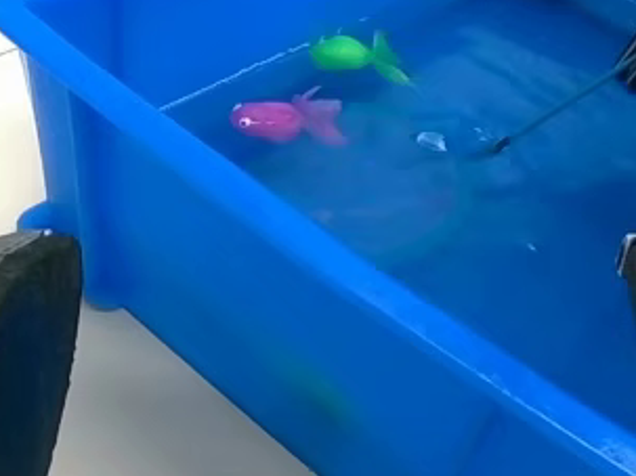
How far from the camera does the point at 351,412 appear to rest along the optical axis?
17.8 cm

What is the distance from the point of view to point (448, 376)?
148 mm

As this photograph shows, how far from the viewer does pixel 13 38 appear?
18.6 cm

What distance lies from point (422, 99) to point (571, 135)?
0.06m

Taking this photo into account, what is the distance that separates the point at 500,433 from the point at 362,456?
46 millimetres

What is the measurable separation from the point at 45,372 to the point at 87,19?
15.6 centimetres

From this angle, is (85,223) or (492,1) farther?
(492,1)

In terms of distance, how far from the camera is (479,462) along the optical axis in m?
0.15

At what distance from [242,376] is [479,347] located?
8.2cm

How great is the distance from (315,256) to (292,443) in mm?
73

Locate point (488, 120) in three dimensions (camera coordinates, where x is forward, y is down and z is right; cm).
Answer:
(30.5, -4.2, 6.2)

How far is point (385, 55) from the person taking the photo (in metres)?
0.32

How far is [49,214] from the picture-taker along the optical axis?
0.769 ft

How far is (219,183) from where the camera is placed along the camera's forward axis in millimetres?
160

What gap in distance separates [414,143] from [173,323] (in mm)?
114

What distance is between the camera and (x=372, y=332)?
15.7cm

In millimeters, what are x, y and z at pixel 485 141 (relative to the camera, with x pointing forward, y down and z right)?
(295, -34, 59)

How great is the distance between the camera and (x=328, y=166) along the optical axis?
10.74 inches

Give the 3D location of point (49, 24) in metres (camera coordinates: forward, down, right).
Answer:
(0.208, -0.053, -0.066)
